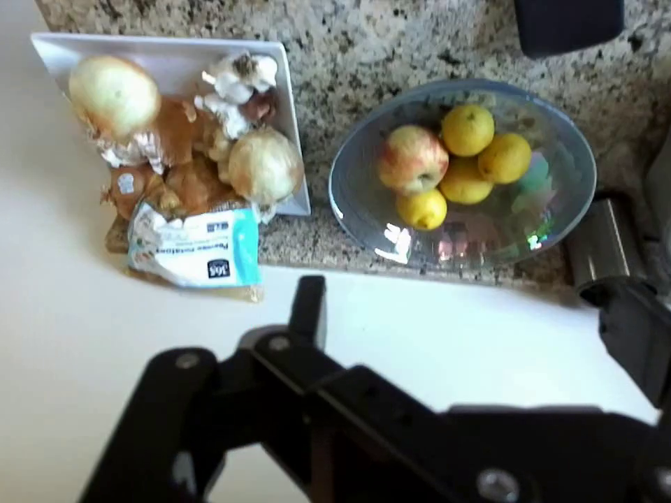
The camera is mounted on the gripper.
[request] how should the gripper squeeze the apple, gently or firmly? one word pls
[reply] Gently
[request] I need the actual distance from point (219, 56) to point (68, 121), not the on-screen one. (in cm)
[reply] 45.6
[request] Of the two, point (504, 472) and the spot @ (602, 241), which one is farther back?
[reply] spot @ (602, 241)
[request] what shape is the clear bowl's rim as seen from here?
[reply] The rim looks like an oval.
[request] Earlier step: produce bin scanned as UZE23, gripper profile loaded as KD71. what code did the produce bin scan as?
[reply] It scanned as UZE23
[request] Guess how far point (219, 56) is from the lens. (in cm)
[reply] 56.4
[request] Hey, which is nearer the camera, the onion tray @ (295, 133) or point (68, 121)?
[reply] onion tray @ (295, 133)
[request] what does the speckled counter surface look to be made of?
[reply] Granite or similar stone
